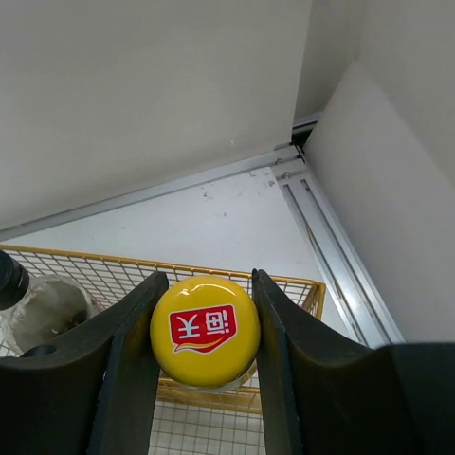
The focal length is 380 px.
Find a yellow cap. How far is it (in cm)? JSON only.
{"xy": [206, 324], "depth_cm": 11.1}
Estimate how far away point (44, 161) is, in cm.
49.6
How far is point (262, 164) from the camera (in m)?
0.614
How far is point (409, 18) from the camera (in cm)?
35.0
